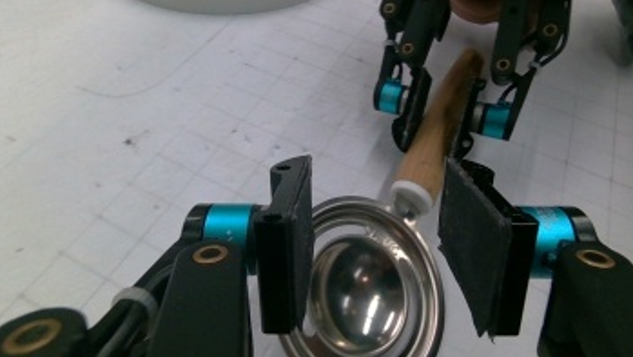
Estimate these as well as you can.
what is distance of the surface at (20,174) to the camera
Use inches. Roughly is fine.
8
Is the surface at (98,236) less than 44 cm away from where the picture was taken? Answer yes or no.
yes
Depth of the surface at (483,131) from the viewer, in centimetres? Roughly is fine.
17
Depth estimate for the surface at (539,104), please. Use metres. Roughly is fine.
0.23
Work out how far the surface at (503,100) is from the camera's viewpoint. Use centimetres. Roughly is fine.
17
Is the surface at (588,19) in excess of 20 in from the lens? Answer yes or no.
no
